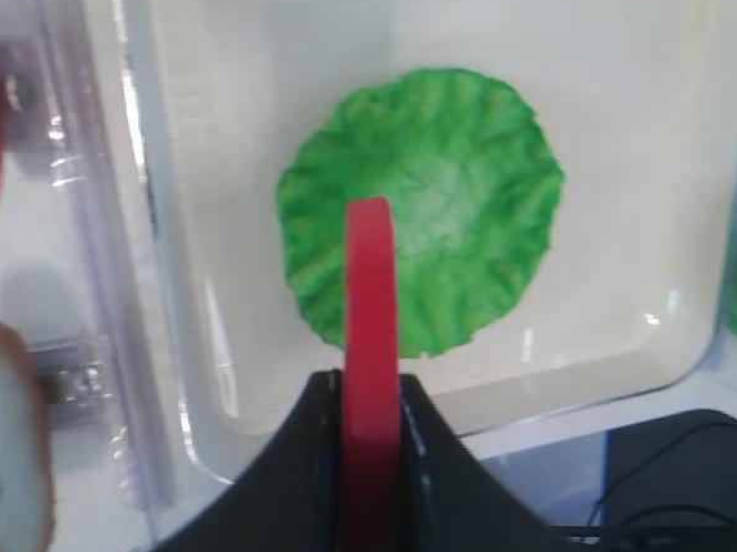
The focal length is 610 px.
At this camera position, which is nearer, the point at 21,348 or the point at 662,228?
the point at 21,348

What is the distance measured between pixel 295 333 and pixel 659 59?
204 millimetres

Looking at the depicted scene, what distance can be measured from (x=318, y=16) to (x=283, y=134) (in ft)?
0.153

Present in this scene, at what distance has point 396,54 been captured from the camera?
9.66 inches

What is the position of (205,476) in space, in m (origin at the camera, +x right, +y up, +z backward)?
(-0.075, -0.091, -0.285)

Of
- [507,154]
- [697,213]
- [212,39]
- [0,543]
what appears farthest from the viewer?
[697,213]

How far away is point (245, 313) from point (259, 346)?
0.017m

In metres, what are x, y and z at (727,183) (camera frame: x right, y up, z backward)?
(0.167, 0.043, -0.290)

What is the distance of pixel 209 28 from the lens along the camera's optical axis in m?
0.226

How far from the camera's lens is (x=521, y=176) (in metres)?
0.258

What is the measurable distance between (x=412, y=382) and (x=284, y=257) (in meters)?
0.137

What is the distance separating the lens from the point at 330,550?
0.301 ft

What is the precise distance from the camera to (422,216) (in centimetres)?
25.1

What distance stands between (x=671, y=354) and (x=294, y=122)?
0.747 feet

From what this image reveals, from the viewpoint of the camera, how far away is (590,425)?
1.086 ft

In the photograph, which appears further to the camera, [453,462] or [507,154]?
[507,154]

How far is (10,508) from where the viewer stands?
19.8cm

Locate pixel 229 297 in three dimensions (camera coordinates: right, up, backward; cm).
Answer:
(-5.9, -0.9, -26.1)

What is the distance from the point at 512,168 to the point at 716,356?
17.7 cm

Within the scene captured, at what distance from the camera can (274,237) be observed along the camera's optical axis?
258 mm

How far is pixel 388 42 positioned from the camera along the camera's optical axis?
24.3 centimetres

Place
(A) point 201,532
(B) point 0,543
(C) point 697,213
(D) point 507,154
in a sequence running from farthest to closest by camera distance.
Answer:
(C) point 697,213 → (D) point 507,154 → (B) point 0,543 → (A) point 201,532

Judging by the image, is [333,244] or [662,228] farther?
[662,228]
